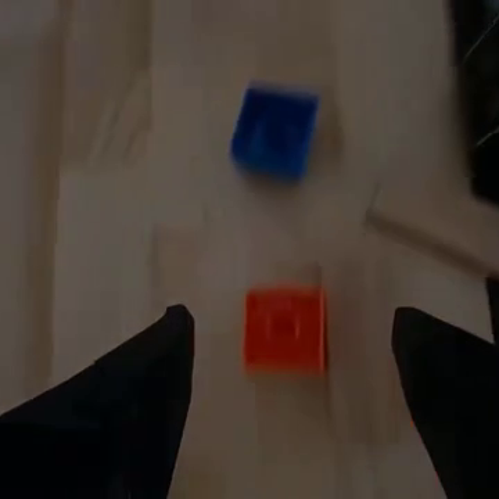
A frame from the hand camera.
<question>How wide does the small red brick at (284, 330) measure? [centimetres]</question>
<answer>Roughly 3.2 centimetres</answer>
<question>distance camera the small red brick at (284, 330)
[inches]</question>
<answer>Roughly 7.0 inches</answer>
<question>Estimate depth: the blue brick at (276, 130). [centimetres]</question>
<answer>Roughly 19.4 centimetres</answer>
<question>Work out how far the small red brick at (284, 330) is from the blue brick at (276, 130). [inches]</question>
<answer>Roughly 3.3 inches</answer>
